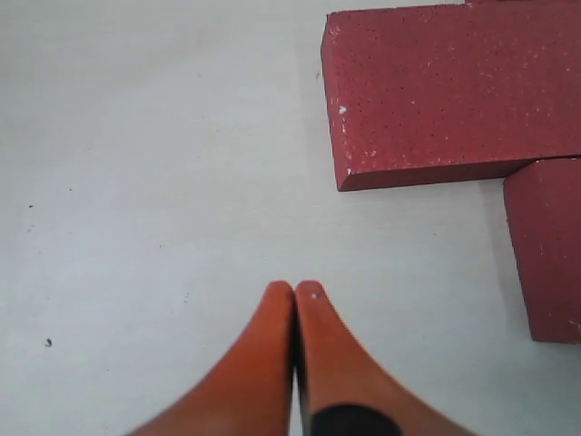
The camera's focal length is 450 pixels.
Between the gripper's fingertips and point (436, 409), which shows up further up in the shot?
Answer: the gripper's fingertips
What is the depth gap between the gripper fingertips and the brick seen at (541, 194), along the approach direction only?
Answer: 7.1 inches
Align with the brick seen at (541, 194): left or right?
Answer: right
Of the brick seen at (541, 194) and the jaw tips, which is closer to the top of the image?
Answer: the brick seen at (541, 194)
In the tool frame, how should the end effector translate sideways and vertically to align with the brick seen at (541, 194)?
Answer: right: 6.5 inches, down: 1.2 inches
